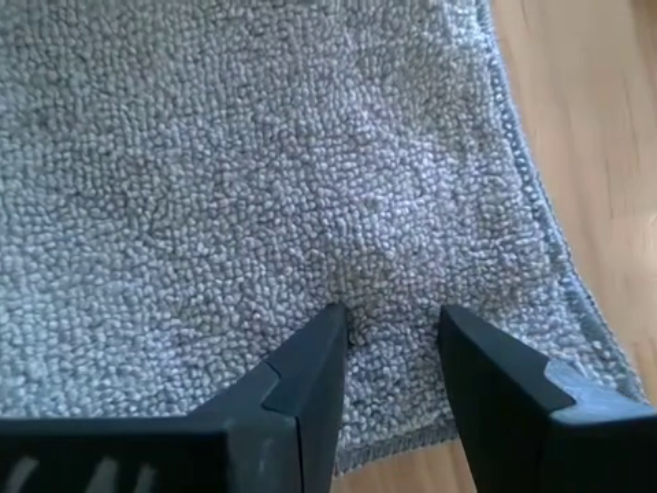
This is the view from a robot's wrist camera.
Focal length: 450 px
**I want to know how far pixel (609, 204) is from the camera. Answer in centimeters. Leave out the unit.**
13

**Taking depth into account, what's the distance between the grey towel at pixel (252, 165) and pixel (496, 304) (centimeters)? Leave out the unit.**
7

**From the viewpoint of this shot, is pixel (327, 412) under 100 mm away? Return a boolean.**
True

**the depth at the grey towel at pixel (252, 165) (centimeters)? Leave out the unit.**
11

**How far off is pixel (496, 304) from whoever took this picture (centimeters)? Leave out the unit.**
11

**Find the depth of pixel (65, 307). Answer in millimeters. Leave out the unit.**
97

